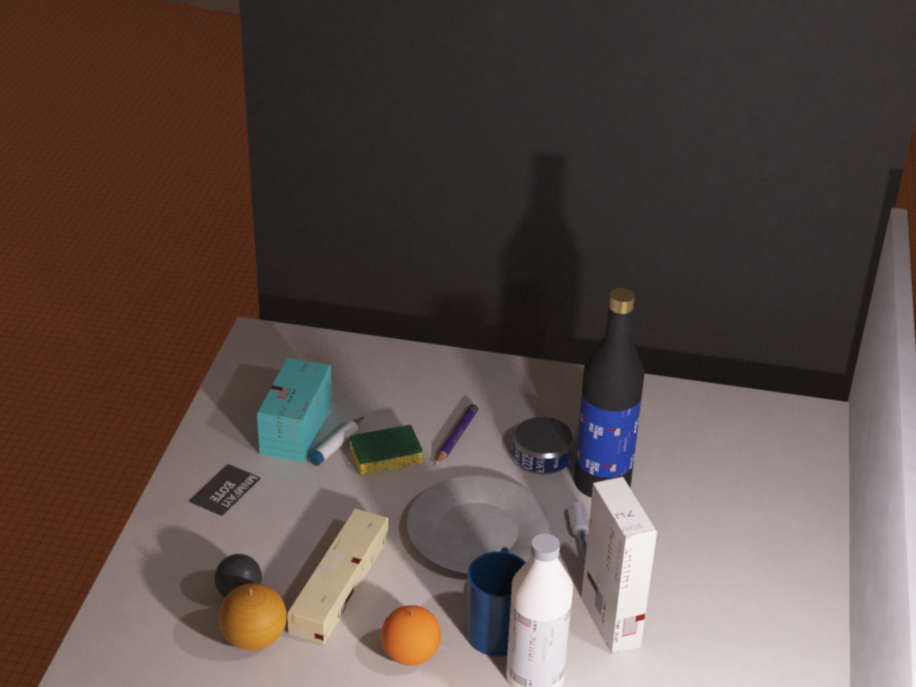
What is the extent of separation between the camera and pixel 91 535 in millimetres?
2874

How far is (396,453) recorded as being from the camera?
2052 millimetres

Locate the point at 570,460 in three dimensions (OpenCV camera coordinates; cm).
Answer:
(15.0, 15.6, 207.3)

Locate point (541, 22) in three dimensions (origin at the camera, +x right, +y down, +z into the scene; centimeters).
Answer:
(11.3, -43.3, 209.6)

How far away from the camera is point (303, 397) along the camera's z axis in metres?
2.068

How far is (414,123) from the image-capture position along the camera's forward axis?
2228 millimetres

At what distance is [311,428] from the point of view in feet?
6.823

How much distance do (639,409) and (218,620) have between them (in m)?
0.584

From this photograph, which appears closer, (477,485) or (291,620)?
(291,620)

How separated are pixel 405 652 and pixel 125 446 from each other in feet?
4.775

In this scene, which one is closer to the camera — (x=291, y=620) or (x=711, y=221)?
(x=291, y=620)

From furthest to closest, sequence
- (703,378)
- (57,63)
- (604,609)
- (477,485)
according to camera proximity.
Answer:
(57,63)
(703,378)
(477,485)
(604,609)

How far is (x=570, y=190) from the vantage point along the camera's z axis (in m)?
2.241

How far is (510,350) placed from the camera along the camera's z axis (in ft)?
7.982

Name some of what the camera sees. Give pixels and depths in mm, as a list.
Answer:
- screwdriver (579, 525): 1957 mm
- box (618, 564): 1740 mm

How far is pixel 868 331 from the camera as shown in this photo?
2.092 m

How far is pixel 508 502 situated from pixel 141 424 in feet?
4.355

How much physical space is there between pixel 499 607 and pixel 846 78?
2.805 ft
